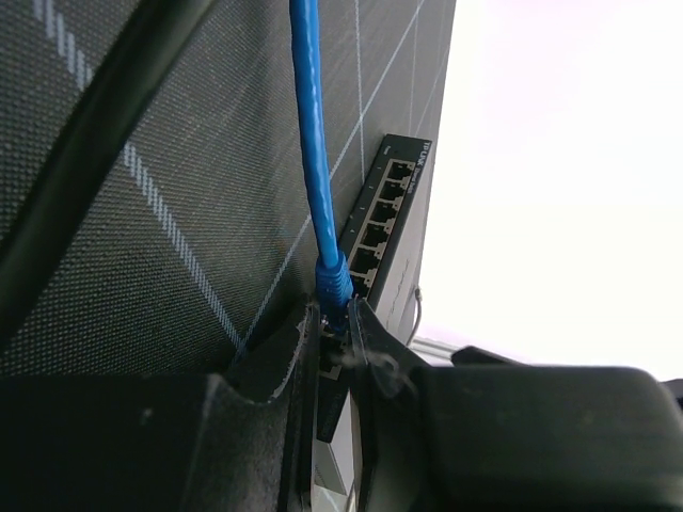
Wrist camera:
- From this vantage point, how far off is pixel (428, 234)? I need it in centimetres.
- It's 67.2 cm away.
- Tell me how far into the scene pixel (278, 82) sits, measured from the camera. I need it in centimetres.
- Roughly 10.1 cm from the viewpoint.
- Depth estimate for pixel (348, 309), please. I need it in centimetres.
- I'd say 13.7 cm.
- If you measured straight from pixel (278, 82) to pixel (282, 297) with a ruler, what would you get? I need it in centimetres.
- My estimate is 6.5 cm.
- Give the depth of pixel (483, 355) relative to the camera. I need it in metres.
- 0.215 m.
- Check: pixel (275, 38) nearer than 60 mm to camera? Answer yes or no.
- No.
